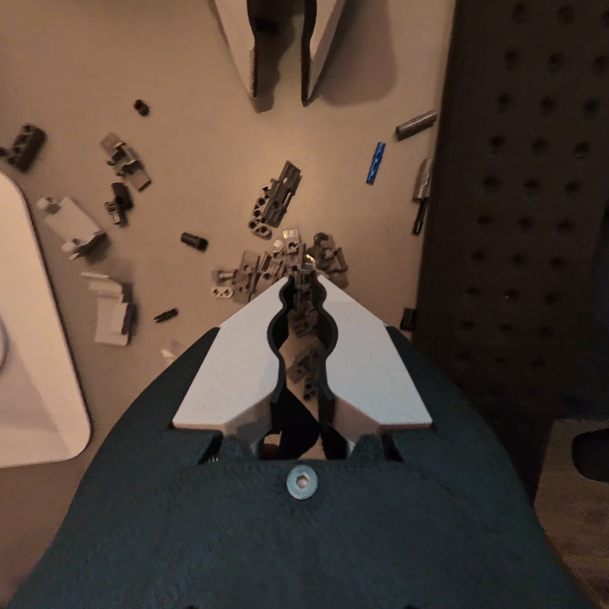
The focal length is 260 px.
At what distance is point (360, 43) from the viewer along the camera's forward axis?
159mm

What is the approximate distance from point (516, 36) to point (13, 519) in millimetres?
507

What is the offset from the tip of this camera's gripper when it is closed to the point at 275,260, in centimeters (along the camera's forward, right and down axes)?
(2.2, -2.0, -1.4)

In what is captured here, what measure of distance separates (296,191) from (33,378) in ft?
0.815

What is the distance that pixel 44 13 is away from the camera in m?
0.162

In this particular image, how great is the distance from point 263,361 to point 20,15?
0.276 meters

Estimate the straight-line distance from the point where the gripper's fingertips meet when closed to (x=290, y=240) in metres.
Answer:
0.035

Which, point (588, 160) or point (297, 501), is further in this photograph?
point (588, 160)

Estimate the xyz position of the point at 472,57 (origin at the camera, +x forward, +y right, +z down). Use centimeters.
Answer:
(14.4, 9.5, -13.9)

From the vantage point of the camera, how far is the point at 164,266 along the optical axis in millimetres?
186

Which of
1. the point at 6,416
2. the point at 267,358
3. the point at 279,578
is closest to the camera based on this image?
the point at 279,578

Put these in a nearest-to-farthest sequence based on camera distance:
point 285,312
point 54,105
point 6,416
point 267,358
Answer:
point 267,358 < point 285,312 < point 54,105 < point 6,416

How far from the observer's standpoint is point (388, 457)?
0.061m

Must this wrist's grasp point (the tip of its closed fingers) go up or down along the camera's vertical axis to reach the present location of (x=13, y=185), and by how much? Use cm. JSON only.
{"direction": "up", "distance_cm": 6.7}

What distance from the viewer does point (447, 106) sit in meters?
0.156

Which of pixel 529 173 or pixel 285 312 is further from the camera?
pixel 529 173

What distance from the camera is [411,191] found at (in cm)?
17.2

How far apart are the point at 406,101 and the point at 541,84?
70 mm

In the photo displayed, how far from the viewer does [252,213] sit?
0.178 m

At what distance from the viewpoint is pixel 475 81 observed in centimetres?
14.4

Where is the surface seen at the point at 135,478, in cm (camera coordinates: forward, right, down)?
(5.3, -3.5, 3.6)

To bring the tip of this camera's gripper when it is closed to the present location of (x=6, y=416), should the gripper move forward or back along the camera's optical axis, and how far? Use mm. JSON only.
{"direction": "forward", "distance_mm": 54}

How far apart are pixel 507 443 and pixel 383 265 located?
0.149 meters

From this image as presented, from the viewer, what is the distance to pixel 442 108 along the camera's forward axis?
16.0 cm

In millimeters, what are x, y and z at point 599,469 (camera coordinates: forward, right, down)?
(358, 414, 231)

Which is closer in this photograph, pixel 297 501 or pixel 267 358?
pixel 297 501

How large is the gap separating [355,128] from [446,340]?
0.151 meters
